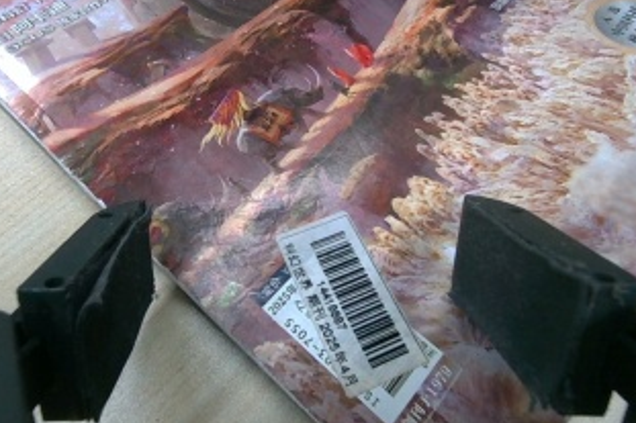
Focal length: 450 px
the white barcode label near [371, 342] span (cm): 3.9
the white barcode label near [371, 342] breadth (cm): 1.9
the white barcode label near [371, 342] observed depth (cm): 10.0
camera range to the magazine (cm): 13.6
